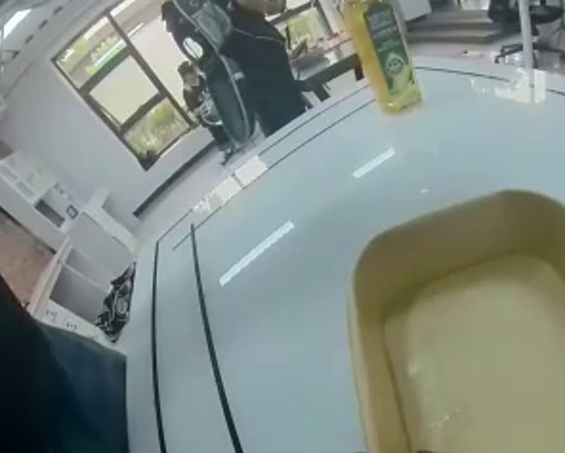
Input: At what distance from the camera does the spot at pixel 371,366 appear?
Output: 113 millimeters
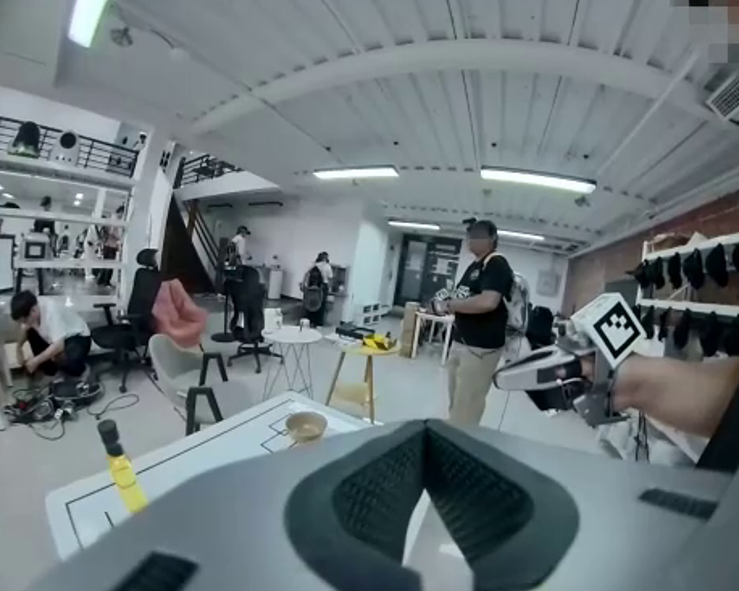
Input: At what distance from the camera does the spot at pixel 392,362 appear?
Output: 3467 millimeters
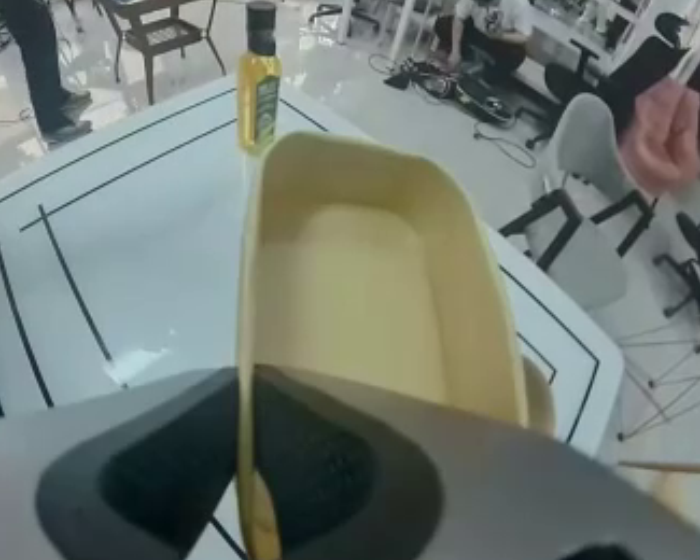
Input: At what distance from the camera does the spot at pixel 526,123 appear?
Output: 2260 millimeters
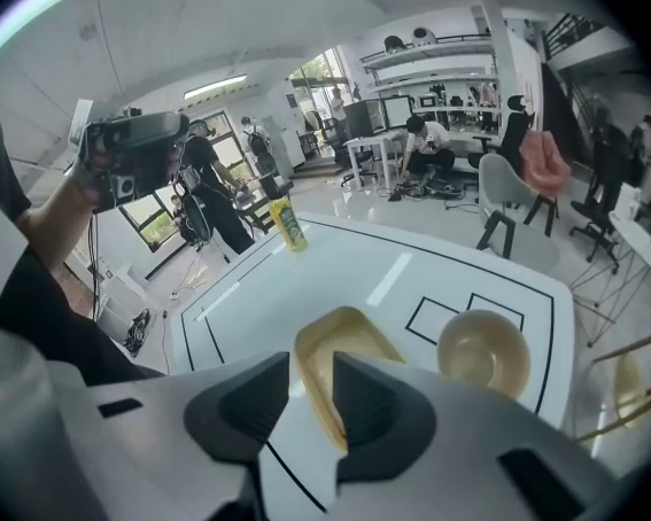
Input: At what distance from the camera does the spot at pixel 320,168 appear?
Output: 4038 millimeters
